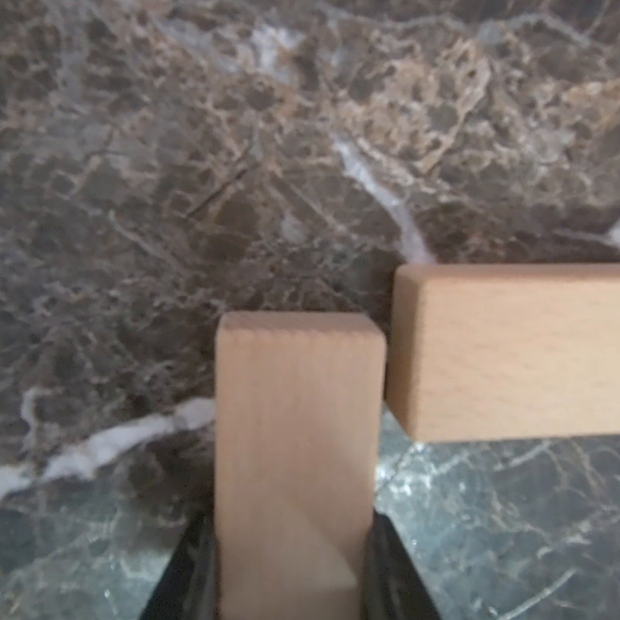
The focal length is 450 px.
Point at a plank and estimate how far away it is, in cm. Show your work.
Position in the image: (297, 364)
Opposite edges: (214, 500), (373, 501)
Apparent size = √((373 − 214)² + (501 − 500)²) = 159 px
True size ≈ 2.8 cm
Distance = focal length × true size ÷ apparent size = 450 × 2.8 ÷ 159 = 7.9 cm
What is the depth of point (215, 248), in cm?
8.5
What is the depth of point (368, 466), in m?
0.081
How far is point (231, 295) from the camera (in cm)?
8.7
